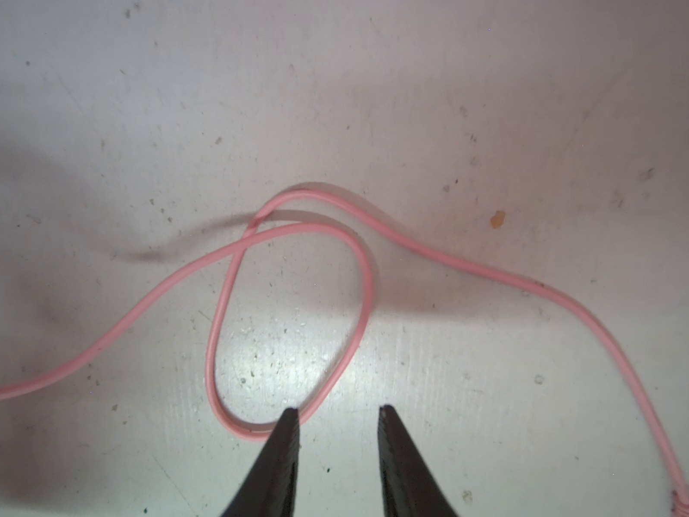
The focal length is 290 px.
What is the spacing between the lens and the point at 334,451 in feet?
0.507

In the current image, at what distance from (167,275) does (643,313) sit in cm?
22.7

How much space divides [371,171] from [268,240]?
0.057m

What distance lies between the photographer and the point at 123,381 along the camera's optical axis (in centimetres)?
15.4

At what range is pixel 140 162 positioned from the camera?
0.135 meters

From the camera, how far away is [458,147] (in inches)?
5.06

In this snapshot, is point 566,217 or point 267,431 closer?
point 566,217

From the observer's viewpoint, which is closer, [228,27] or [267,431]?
[228,27]

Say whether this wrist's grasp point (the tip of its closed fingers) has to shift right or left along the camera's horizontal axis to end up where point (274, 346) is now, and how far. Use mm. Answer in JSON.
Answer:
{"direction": "left", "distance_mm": 32}

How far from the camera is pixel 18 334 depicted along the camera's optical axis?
0.501ft

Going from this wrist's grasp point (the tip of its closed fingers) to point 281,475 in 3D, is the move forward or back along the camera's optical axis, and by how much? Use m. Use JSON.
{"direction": "back", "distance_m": 0.029}

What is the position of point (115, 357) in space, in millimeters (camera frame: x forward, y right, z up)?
(152, -122, -49)

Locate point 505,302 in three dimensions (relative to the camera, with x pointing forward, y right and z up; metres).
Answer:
(0.138, 0.076, -0.019)

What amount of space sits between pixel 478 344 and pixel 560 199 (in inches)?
2.82

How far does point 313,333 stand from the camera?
0.475ft

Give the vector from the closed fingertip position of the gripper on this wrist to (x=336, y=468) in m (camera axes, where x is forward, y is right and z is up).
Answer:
(0.062, -0.001, -0.056)

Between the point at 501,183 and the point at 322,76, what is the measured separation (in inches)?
3.57

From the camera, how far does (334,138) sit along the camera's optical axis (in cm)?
13.0

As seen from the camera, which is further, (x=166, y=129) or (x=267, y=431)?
(x=267, y=431)

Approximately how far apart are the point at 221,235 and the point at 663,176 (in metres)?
0.198

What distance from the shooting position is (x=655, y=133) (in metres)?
0.124

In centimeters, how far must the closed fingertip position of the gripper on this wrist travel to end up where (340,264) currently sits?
6.5

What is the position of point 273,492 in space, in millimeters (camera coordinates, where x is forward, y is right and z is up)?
(61, -15, -46)

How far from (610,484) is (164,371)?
0.775 feet

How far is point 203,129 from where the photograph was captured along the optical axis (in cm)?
13.2
